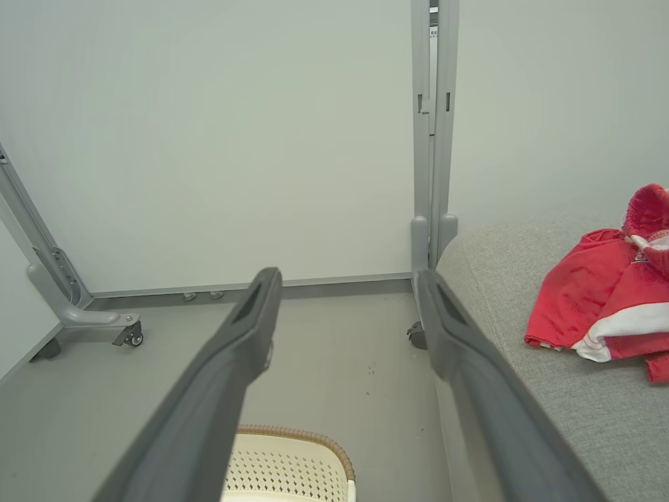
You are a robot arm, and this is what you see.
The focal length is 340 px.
> Please tell me whether the cream perforated plastic basket or the spot at (410,54) is farther from the camera. Answer "null" if you can't see it.
The spot at (410,54), I'd say.
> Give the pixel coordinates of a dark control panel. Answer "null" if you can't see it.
null
